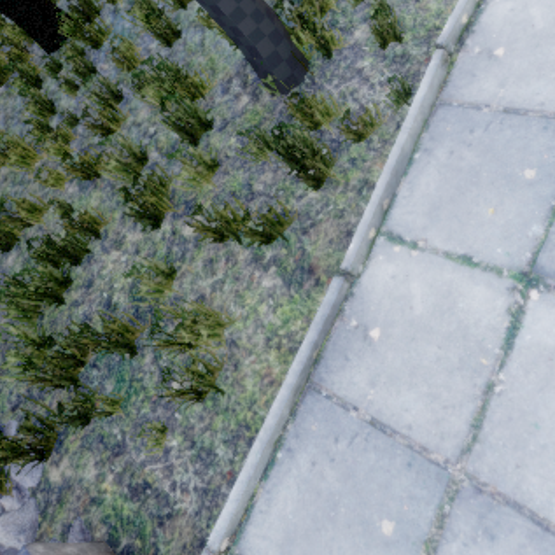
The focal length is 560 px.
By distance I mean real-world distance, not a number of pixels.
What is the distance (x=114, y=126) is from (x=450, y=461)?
175 inches

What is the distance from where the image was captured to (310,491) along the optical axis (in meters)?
3.29

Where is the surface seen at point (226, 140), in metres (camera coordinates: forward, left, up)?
(4.71, 0.43, 1.19)

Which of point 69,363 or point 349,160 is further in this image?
point 69,363

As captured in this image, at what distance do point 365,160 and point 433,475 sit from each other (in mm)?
1973

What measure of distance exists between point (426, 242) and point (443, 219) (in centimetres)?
17

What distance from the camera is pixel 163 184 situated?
4.89 m

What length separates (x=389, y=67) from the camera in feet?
12.9

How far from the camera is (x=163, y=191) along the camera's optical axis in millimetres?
4819

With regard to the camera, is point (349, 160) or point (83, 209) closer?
point (349, 160)

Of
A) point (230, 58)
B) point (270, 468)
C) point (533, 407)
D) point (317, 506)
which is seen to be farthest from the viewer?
point (230, 58)

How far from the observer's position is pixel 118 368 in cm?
453

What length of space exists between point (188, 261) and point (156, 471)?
4.78ft

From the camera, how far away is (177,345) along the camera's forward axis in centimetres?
399

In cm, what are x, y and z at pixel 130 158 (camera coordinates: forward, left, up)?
(516, 135, 113)

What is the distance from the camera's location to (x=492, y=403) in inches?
112

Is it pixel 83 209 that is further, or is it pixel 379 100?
pixel 83 209

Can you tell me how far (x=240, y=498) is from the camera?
338cm

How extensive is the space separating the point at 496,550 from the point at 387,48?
3217 millimetres

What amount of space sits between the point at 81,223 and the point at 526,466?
401 cm

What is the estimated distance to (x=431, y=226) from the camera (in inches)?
131

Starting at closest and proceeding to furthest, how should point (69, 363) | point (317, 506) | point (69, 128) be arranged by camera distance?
point (317, 506) < point (69, 363) < point (69, 128)

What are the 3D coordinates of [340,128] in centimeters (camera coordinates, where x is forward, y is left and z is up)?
(365, -43, 102)
